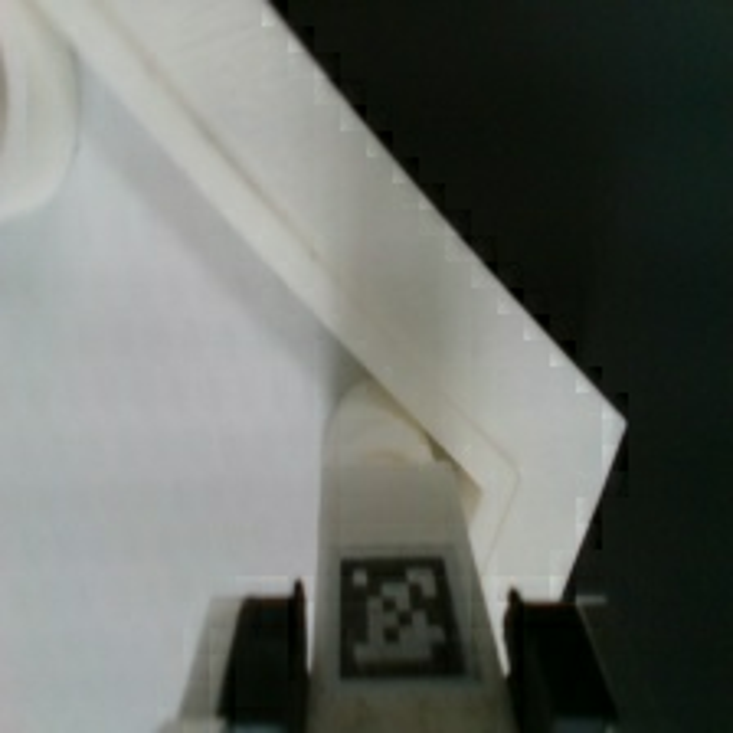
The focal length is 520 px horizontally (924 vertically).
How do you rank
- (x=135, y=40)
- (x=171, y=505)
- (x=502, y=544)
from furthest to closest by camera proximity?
1. (x=171, y=505)
2. (x=502, y=544)
3. (x=135, y=40)

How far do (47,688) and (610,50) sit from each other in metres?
0.201

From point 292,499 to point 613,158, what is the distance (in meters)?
0.110

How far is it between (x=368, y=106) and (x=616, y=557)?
0.114 m

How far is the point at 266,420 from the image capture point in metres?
0.154

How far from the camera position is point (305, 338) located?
151 mm

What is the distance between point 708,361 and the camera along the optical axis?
0.161 metres

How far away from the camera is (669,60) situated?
148 millimetres

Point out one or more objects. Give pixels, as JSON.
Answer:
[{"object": "leg", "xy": [400, 590]}]

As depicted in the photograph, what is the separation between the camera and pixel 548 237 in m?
0.153

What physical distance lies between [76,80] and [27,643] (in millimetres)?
98

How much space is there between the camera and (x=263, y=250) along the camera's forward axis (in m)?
0.121

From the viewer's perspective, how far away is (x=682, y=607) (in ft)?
0.567

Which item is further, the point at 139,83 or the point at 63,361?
the point at 63,361

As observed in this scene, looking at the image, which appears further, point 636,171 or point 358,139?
point 636,171

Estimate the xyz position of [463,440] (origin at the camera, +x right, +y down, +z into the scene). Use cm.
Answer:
(2.3, 1.1, 13.1)

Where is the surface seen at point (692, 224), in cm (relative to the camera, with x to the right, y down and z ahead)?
(9.6, -2.3, 15.5)

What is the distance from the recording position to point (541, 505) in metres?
0.134
